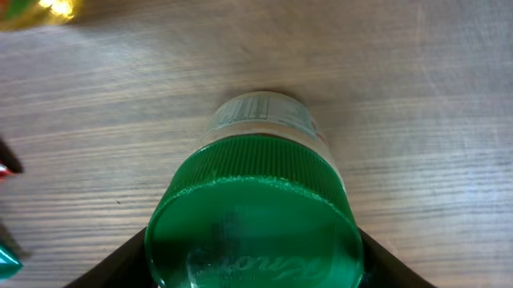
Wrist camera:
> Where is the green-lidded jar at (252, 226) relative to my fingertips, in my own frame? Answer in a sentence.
From the current fingertip position, the green-lidded jar at (252, 226) is reached by moving 0.0 cm left, 2.2 cm up and 1.8 cm back.
